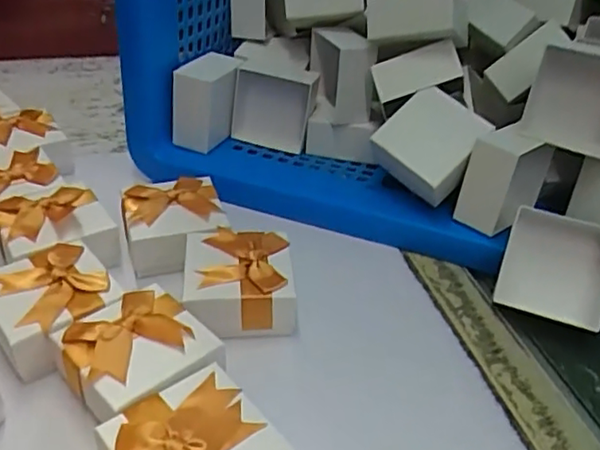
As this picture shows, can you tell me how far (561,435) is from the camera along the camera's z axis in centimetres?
34.3

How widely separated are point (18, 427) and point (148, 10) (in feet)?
1.162

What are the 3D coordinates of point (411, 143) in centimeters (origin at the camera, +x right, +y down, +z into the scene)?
(9.3, -6.8, 51.2)

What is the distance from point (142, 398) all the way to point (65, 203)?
0.194 m

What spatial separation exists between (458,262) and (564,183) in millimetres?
108

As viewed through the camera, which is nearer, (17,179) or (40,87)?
(17,179)

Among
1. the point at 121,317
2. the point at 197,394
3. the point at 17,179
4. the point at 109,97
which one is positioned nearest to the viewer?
the point at 197,394

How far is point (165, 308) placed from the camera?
0.367 m

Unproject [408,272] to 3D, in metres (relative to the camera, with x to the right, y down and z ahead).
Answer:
(0.080, 0.035, 0.452)

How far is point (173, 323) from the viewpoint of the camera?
1.137 ft

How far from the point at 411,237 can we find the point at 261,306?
0.468 feet

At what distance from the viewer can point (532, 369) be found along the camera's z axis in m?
0.383

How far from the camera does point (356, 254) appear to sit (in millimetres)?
461

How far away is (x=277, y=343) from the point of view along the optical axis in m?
0.393

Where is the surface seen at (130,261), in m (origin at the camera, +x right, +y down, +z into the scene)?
(-0.121, 0.026, 0.438)

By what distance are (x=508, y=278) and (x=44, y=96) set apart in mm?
554

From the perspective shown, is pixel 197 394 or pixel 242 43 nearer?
pixel 197 394

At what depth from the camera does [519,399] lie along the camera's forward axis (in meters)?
0.362

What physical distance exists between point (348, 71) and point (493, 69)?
0.393ft

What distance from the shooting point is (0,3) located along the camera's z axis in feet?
2.361

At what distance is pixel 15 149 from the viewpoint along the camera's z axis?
1.714 feet

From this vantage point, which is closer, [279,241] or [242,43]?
[279,241]

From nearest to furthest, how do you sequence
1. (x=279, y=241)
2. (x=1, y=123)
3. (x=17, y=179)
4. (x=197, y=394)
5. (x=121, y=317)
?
(x=197, y=394) < (x=121, y=317) < (x=279, y=241) < (x=17, y=179) < (x=1, y=123)
